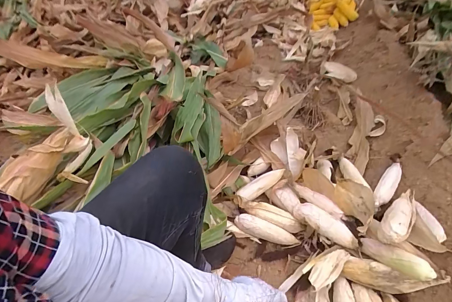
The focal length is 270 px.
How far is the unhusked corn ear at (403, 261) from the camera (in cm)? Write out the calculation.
Edges: (360, 241), (437, 277)
Real span ≈ 22.5 cm
Apparent span = √((437 - 360)² + (277 - 241)²) = 85 px
Depth = focal length × real span / apparent span = 270 × 22.5 / 85 = 71.5 cm
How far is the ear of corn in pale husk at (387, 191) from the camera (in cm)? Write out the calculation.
Edges: (400, 163), (374, 213)
Real span ≈ 18.4 cm
Apparent span = √((400 - 374)² + (213 - 163)²) = 56 px
Depth = focal length × real span / apparent span = 270 × 18.4 / 56 = 88.7 cm
